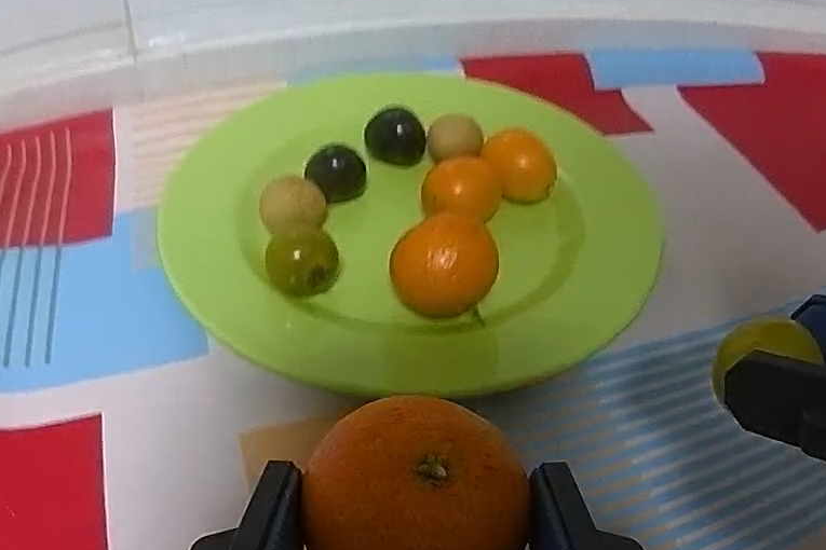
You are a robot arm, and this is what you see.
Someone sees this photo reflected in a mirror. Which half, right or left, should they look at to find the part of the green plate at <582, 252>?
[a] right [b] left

b

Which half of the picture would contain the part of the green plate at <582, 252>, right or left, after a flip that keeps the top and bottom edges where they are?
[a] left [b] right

a

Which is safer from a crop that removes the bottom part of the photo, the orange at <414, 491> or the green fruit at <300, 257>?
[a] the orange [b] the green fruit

b

